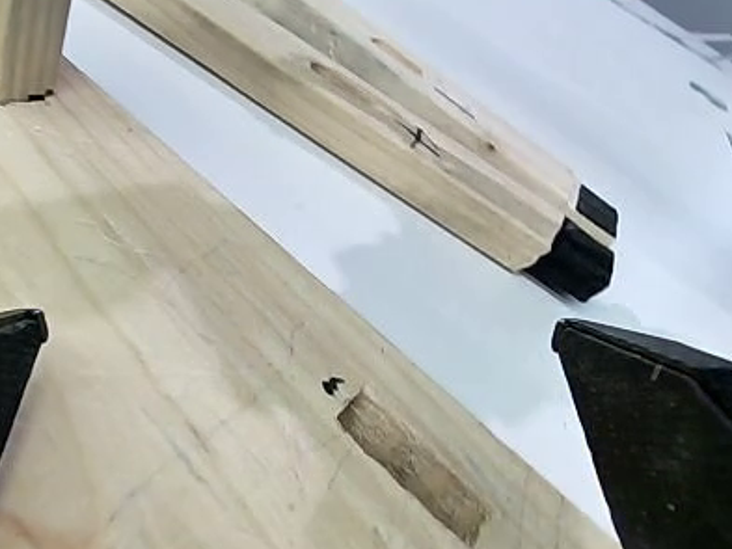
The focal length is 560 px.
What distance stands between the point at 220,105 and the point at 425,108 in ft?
0.277

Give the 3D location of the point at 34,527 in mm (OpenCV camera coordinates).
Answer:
(-48, 37, 78)

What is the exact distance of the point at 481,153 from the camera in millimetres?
238

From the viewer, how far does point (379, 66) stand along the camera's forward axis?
24.5 cm

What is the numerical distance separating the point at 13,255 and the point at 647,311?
0.826 ft

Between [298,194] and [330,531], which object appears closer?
[330,531]

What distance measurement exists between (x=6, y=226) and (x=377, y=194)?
0.482 feet

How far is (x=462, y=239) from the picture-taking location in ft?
0.789

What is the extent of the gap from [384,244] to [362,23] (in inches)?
4.56

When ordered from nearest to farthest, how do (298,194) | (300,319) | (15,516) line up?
(15,516) → (300,319) → (298,194)

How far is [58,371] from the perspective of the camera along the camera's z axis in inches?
3.91

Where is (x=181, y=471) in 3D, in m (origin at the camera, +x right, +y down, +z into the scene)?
(-0.033, 0.036, 0.099)

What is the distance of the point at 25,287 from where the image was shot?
101 mm

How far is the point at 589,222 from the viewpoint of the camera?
0.801 ft

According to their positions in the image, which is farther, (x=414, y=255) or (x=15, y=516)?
(x=414, y=255)

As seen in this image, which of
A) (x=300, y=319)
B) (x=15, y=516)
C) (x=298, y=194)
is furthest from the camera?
(x=298, y=194)

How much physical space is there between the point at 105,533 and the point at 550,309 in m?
0.191

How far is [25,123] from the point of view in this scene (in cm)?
13.7

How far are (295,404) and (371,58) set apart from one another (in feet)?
0.576

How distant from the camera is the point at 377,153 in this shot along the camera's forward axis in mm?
229

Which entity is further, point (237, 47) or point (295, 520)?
point (237, 47)

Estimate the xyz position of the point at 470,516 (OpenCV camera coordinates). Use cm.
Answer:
(2.2, 5.1, 12.2)

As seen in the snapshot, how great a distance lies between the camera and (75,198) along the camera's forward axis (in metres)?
0.129
